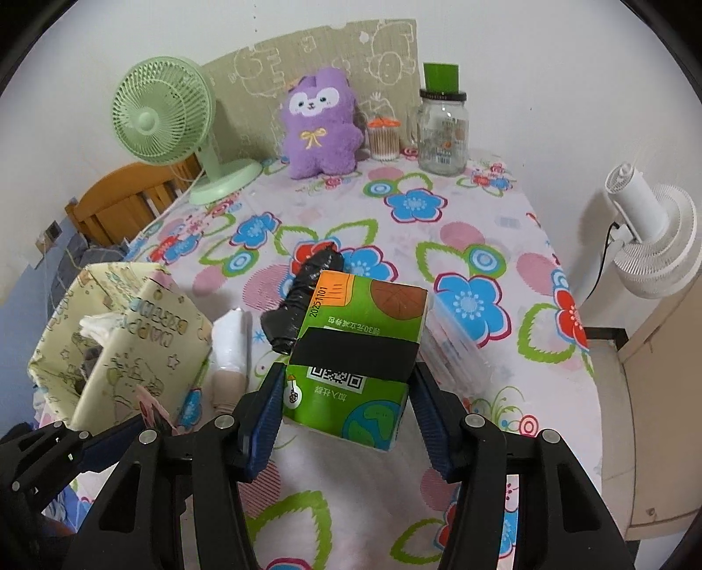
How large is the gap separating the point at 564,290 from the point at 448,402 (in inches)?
9.44

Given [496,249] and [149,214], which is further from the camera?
[149,214]

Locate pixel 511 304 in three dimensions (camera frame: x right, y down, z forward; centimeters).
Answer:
(15.3, 0.3, 22.1)

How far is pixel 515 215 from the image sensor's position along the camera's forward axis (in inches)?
11.93

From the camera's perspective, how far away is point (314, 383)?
104mm

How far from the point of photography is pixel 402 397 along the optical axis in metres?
0.099

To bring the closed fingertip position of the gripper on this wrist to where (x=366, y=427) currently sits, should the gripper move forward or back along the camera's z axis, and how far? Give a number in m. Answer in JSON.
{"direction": "back", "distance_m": 0.035}

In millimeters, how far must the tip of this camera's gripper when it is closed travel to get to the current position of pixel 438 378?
93

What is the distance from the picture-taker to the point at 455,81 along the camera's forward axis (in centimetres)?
26.9

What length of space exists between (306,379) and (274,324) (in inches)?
4.26

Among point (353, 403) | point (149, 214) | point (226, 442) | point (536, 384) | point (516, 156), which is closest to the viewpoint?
point (226, 442)

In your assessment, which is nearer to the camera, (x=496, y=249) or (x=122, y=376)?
(x=122, y=376)

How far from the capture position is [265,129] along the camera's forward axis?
500mm

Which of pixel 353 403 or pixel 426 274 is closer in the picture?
pixel 353 403

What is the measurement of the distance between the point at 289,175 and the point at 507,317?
0.434 m

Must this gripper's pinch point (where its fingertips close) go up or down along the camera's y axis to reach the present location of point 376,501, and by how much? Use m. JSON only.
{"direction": "down", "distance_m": 0.095}

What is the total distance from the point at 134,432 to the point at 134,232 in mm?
1038

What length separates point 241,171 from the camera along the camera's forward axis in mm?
473

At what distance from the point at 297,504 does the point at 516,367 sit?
0.637ft

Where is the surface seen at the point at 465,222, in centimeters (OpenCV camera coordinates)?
(14.4, -9.5, 30.2)

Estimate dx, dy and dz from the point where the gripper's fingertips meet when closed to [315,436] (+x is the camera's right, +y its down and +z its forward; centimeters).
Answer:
(-2.5, 6.1, 4.7)

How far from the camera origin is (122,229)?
77.1 cm

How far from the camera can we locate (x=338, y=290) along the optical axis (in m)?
0.124

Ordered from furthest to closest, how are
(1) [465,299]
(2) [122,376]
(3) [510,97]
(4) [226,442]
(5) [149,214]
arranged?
1. (5) [149,214]
2. (3) [510,97]
3. (1) [465,299]
4. (2) [122,376]
5. (4) [226,442]

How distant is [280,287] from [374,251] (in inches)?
4.24

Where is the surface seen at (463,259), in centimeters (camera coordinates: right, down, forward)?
(12.1, -4.3, 26.4)

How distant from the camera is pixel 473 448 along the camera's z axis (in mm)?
65
